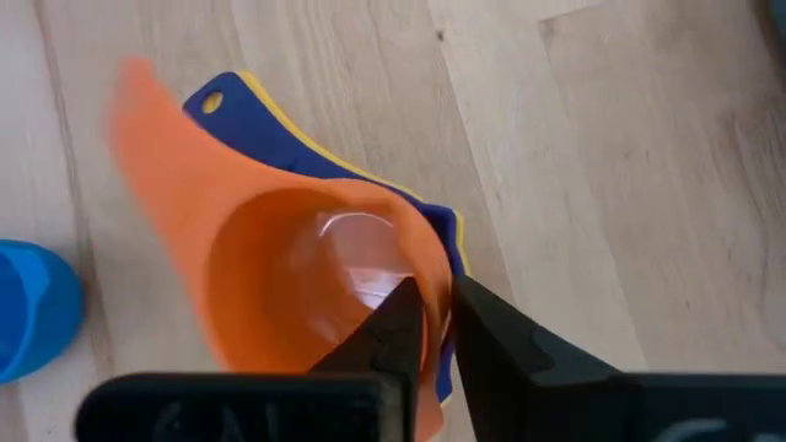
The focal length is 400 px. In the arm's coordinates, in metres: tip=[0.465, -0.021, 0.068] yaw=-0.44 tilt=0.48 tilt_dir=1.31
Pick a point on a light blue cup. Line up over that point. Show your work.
Light blue cup: at (39, 281)
Going straight down, the gripper lands at: (434, 290)
Offset right in the picture ≈ -0.154 m
Offset up in the picture ≈ 0.001 m
Picture right, in the arm's axes = (cos(yaw), sin(yaw)) = (cos(-0.44), sin(-0.44)) = (0.905, -0.426)
Picture up, in the arm's axes = (-sin(yaw), cos(yaw)) = (0.426, 0.905)
Move = offset right × picture right + offset up × picture up = -0.154 × (0.905, -0.426) + 0.001 × (0.426, 0.905) = (-0.139, 0.067) m
Target = tip + move = (0.465, -0.021) + (-0.139, 0.067) = (0.326, 0.046) m
Length of the move = √((-0.139)² + 0.067²) = 0.154 m
Already lined up (within 0.02 m)? 0.154 ≥ 0.02, so no
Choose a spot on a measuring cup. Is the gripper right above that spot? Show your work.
Measuring cup: at (292, 244)
Going straight down, the gripper lands at: (434, 290)
Offset right in the picture ≈ -0.044 m
Offset up in the picture ≈ 0.014 m
Picture right, in the arm's axes = (cos(yaw), sin(yaw)) = (cos(-0.44), sin(-0.44)) = (0.905, -0.426)
Picture up, in the arm's axes = (-sin(yaw), cos(yaw)) = (0.426, 0.905)
Move = offset right × picture right + offset up × picture up = -0.044 × (0.905, -0.426) + 0.014 × (0.426, 0.905) = (-0.034, 0.031) m
Target = tip + move = (0.465, -0.021) + (-0.034, 0.031) = (0.431, 0.010) m
Length of the move = √((-0.034)² + 0.031²) = 0.046 m
Lined up (within 0.02 m)? 0.046 ≥ 0.02, so no
